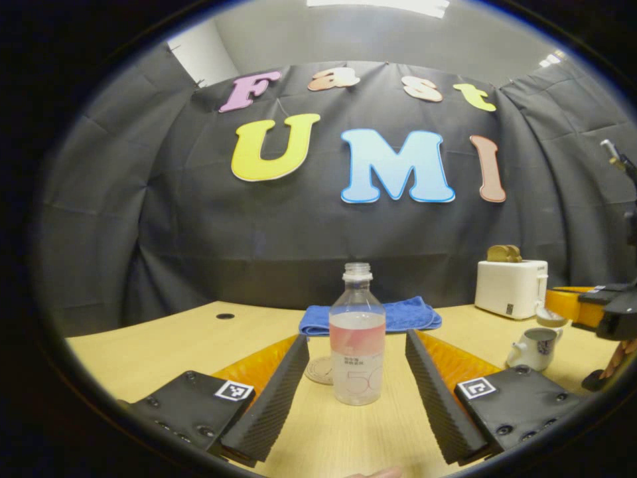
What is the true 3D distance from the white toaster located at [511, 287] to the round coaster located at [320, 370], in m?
0.508m
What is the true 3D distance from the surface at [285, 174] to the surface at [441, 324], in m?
0.707m
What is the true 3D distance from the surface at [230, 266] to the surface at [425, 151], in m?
0.832m
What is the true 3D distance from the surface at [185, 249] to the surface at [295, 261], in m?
0.501m
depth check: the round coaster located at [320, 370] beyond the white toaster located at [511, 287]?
no
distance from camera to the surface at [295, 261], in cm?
67.7cm
